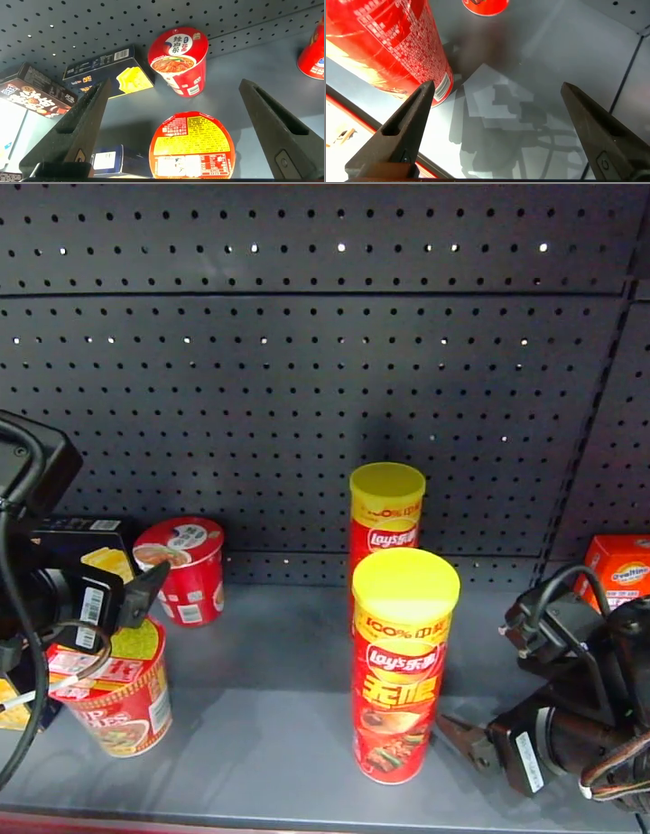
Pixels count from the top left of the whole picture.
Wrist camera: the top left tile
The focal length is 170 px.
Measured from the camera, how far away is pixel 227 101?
0.308m

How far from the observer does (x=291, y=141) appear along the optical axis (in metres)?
0.073

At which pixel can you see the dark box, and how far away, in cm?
[109, 71], 32.4 cm

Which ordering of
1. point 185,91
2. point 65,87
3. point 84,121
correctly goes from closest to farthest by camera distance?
point 84,121
point 185,91
point 65,87

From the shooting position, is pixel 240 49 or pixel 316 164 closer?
pixel 316 164

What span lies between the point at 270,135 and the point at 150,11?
9.92 inches

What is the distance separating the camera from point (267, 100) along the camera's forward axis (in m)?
0.098

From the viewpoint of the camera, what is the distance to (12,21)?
265mm

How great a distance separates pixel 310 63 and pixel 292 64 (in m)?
0.038

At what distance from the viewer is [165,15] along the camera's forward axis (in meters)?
0.278

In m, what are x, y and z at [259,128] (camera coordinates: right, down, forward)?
(0.059, 0.021, 0.099)

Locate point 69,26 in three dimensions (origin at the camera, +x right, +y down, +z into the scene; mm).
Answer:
(-158, -114, 280)

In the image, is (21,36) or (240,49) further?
(240,49)

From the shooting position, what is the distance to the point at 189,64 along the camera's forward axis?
0.247 meters

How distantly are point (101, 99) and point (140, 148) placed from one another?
0.771ft

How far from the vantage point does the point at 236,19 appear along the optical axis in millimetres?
292

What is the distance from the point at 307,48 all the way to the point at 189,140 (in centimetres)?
25.0

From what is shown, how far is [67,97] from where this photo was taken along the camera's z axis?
41.3cm
